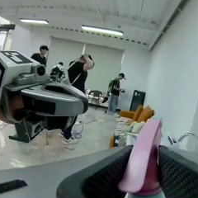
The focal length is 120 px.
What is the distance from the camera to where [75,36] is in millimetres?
4479

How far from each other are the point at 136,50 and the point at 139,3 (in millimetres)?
2029

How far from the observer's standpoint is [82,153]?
2.049m

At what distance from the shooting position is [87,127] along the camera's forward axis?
3.066m

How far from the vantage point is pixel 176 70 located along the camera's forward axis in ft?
4.566

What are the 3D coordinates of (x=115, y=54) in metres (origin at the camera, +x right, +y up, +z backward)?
(0.528, 1.566, -4.206)

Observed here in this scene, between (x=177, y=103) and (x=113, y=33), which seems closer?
(x=177, y=103)

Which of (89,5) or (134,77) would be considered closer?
(89,5)

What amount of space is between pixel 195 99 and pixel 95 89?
4.013 meters

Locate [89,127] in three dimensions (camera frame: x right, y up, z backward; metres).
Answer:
(-0.236, -0.668, -3.069)

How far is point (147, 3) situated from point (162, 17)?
546 millimetres

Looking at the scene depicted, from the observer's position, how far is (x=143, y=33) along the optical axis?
3.246m

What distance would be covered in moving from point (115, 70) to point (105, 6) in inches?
86.10

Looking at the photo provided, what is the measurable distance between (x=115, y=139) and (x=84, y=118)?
2126 mm

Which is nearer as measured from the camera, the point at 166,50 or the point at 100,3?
the point at 166,50

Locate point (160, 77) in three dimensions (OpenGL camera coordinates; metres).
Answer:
(1.212, 0.436, -2.260)

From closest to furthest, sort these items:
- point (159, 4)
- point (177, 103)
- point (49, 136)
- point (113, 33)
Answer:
1. point (177, 103)
2. point (159, 4)
3. point (49, 136)
4. point (113, 33)

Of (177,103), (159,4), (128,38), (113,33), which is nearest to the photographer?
(177,103)

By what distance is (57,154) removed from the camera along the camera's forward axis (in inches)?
76.63

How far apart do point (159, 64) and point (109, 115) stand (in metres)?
2.330

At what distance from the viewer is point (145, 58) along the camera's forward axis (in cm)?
383.4

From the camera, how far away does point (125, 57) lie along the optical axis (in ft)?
13.323

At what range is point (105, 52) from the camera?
4318 mm
